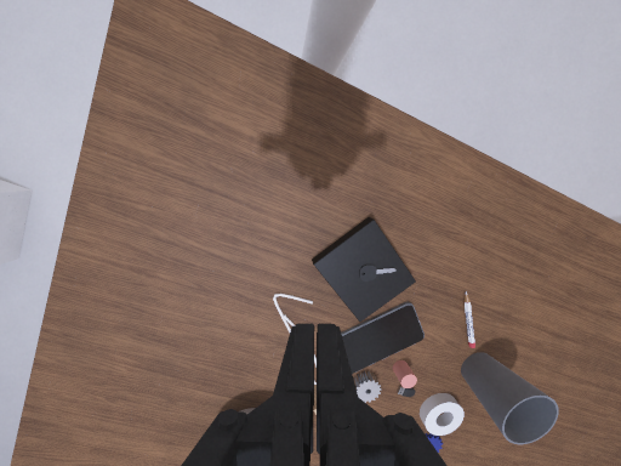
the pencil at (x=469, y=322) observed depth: 40.4 cm
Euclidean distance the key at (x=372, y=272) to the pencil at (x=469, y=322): 20.1 cm
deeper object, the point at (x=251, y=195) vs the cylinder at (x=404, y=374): the cylinder at (x=404, y=374)
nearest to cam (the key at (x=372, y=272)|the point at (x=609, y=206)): the key at (x=372, y=272)
